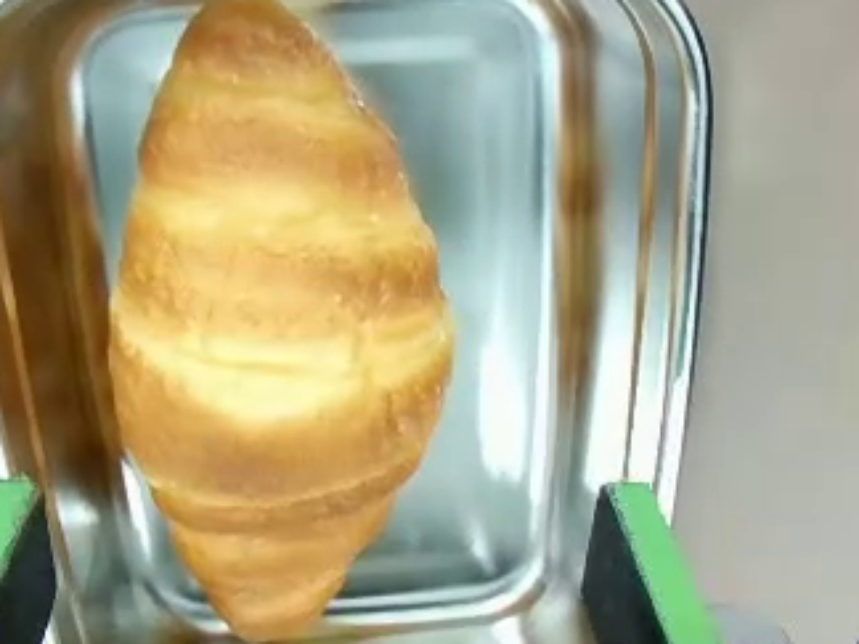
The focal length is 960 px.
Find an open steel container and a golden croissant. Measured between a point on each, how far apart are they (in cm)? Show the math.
Open steel container: pixel (640, 59), depth ≈ 16.1 cm
Golden croissant: pixel (277, 337), depth ≈ 16.5 cm
Offset across the image ≈ 8.0 cm
Depth offset = 16.5 − 16.1 = 0.4 cm
Distance = √(offset across the image² + depth offset²) = √(8.0² + 0.4²) = 8.0 cm
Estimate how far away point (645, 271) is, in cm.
17.4
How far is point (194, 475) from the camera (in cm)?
17.6
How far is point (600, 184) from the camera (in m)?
0.188
